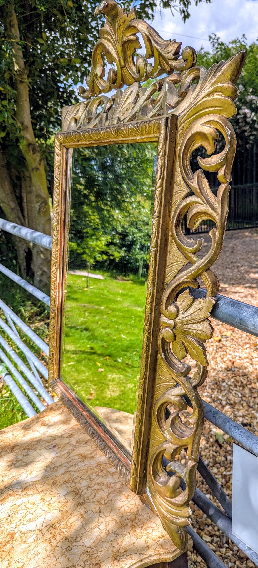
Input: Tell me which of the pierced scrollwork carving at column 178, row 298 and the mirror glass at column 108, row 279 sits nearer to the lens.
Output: The pierced scrollwork carving is the nearer one.
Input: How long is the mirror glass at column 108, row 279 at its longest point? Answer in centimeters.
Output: It comes to about 58.2 cm.
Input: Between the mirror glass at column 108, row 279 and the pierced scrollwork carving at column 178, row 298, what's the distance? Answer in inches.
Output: 9.2 in or so.
